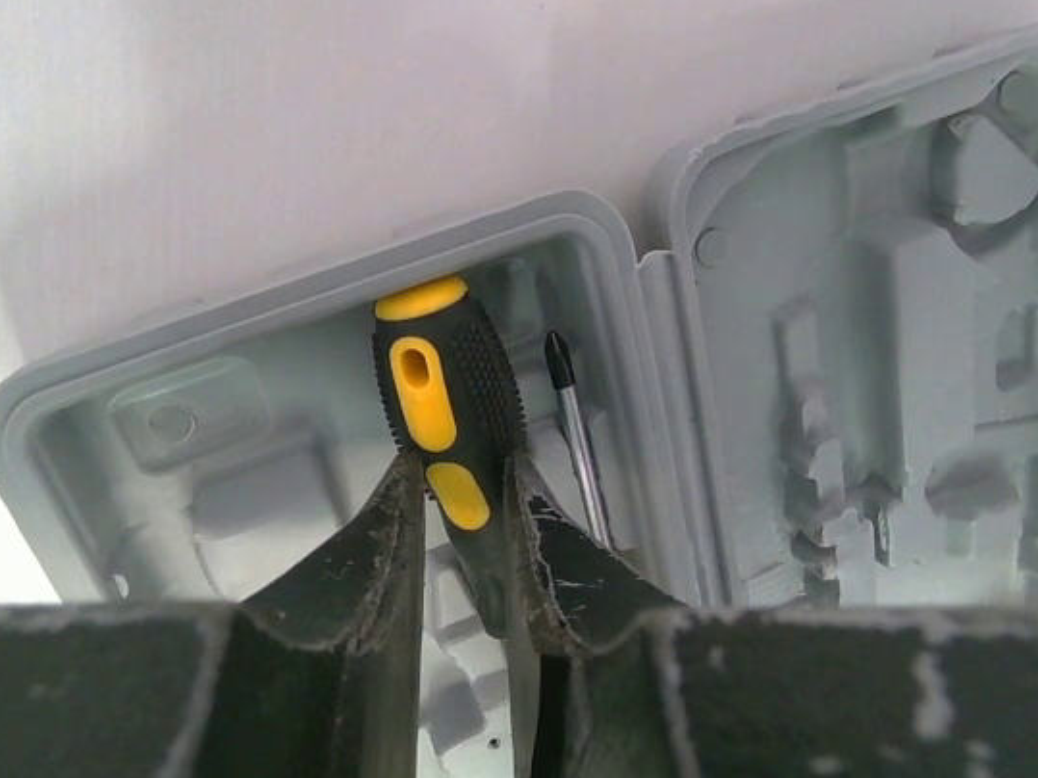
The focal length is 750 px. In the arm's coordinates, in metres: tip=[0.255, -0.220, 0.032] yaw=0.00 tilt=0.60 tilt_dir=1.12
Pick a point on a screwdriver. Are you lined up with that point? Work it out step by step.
Screwdriver: pixel (438, 399)
Spot straight below the gripper: (464, 474)
Offset right in the picture ≈ -0.007 m
Offset up in the picture ≈ 0.021 m
Picture right, in the arm's axes = (cos(yaw), sin(yaw)) = (cos(0.00), sin(0.00)) = (1.000, 0.000)
Picture up, in the arm's axes = (-sin(yaw), cos(yaw)) = (0.000, 1.000)
Move = offset right · picture right + offset up · picture up = -0.007 · (1.000, 0.000) + 0.021 · (0.000, 1.000) = (-0.007, 0.021) m
Goal = tip + move = (0.255, -0.220) + (-0.007, 0.021) = (0.248, -0.199) m
Distance to move = √((-0.007)² + 0.021²) = 0.022 m
Lined up (within 0.02 m)? 0.022 ≥ 0.02, so no
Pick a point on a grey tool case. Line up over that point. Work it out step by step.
Grey tool case: pixel (220, 422)
Spot straight below the gripper: (464, 474)
Offset right in the picture ≈ -0.045 m
Offset up in the picture ≈ 0.010 m
Picture right, in the arm's axes = (cos(yaw), sin(yaw)) = (cos(0.00), sin(0.00)) = (1.000, 0.000)
Picture up, in the arm's axes = (-sin(yaw), cos(yaw)) = (0.000, 1.000)
Move = offset right · picture right + offset up · picture up = -0.045 · (1.000, 0.000) + 0.010 · (0.000, 1.000) = (-0.045, 0.010) m
Goal = tip + move = (0.255, -0.220) + (-0.045, 0.010) = (0.210, -0.210) m
Distance to move = √((-0.045)² + 0.010²) = 0.046 m
Lined up before the move (within 0.02 m)? 0.046 ≥ 0.02, so no
